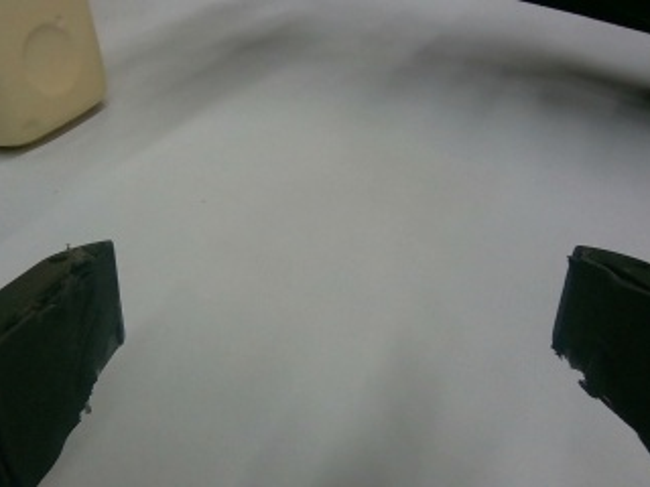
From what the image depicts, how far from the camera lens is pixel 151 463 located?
133 mm

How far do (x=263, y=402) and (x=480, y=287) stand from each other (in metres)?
0.108

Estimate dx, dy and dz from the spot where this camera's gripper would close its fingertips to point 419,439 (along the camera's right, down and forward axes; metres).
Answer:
(0.029, 0.058, 0.035)

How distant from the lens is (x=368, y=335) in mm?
174

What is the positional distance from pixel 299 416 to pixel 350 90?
23.3cm

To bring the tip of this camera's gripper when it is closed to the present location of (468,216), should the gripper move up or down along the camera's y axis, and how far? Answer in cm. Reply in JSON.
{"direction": "up", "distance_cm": 2.2}

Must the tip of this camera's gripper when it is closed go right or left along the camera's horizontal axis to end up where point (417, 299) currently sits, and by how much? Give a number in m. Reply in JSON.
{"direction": "right", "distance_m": 0.037}

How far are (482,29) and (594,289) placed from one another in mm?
406

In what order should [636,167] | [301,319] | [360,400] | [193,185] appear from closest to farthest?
[360,400]
[301,319]
[193,185]
[636,167]

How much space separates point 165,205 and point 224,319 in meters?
0.073

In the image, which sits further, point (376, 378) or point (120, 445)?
point (376, 378)

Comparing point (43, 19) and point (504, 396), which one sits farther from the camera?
point (43, 19)

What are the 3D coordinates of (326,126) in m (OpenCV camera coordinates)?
(0.000, -0.072, 0.274)

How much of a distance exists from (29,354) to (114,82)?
0.905ft

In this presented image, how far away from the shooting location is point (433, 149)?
0.887 ft

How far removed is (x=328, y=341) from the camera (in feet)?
0.559

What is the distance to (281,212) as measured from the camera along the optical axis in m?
0.217

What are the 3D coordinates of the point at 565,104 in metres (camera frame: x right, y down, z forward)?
(0.174, -0.101, 0.330)

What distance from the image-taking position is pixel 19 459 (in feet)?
0.191

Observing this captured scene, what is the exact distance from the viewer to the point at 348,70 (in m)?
0.331

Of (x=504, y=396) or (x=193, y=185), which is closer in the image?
(x=504, y=396)

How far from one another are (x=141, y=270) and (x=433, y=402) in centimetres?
12.7

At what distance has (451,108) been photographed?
0.308m

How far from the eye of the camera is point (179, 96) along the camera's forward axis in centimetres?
28.1

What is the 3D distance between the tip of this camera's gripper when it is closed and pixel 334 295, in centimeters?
7.3

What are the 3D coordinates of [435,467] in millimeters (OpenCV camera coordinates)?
(35, 72, 144)

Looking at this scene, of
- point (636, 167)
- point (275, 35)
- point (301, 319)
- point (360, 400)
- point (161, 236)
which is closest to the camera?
point (360, 400)
